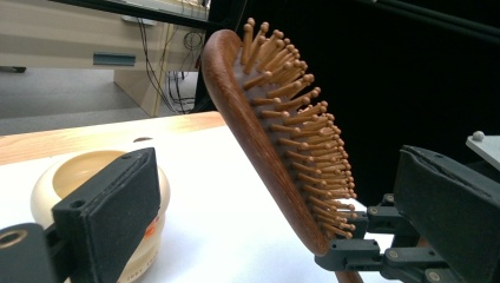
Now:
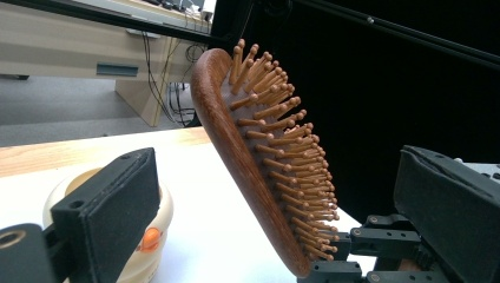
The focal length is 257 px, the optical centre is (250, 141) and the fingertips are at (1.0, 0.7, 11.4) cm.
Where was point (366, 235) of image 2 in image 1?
[382, 213]
